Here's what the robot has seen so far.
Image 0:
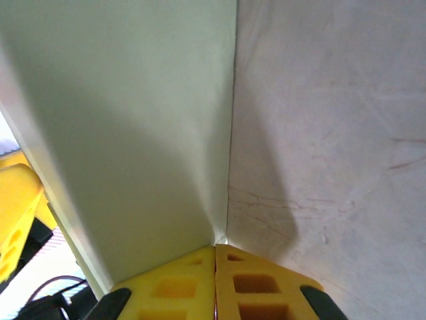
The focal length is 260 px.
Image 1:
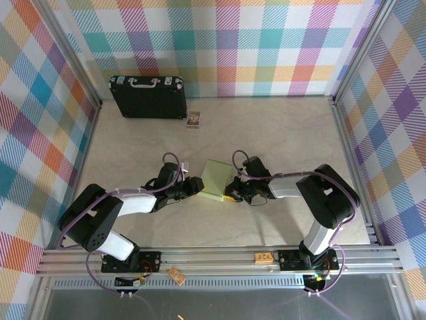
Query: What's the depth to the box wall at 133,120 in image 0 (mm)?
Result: 53
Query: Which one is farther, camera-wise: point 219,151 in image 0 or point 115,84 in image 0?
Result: point 219,151 in image 0
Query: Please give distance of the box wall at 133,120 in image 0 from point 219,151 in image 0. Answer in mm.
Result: 26
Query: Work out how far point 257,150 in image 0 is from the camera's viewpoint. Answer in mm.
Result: 66
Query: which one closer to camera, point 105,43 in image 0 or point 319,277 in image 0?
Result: point 105,43 in image 0
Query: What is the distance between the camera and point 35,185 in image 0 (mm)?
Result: 118
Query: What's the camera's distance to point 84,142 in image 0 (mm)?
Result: 49
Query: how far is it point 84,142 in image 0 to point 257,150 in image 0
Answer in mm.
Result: 39
